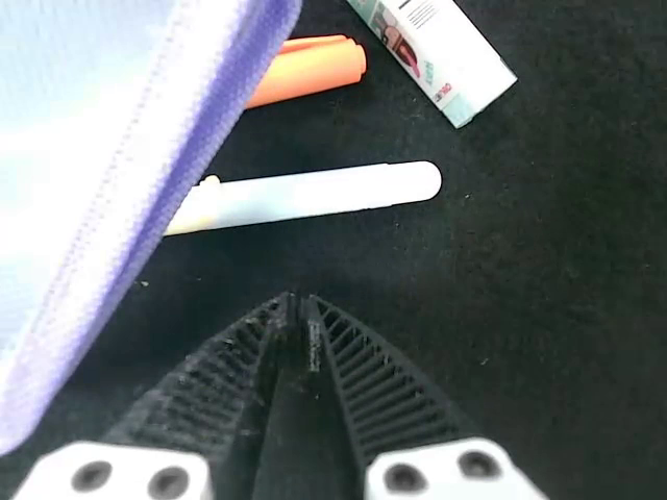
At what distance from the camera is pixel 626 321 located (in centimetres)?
16.2

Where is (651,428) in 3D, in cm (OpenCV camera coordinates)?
(11.1, 6.3, 16.2)

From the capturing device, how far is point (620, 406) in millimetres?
161

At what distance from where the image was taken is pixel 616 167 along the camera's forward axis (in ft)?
0.54

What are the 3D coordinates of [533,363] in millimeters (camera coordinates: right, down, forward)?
(69, 39, 159)

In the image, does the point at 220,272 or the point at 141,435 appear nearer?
the point at 141,435

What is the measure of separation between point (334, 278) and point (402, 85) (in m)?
0.07

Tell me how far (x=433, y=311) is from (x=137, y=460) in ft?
0.34

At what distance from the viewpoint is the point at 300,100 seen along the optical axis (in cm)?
15.4

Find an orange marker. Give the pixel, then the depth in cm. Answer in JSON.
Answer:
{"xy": [301, 73], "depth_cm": 14.2}

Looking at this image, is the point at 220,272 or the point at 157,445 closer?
the point at 157,445

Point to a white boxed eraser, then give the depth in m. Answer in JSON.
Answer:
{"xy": [434, 47], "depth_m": 0.143}

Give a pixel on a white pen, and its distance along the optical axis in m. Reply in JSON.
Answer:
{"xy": [314, 196], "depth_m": 0.141}

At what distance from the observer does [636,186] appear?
16.5 centimetres

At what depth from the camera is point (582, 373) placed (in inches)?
6.31

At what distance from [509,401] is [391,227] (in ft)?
0.23

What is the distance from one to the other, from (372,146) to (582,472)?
13.0 centimetres

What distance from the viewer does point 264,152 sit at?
15.2 cm

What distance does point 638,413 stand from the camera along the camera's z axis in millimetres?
162
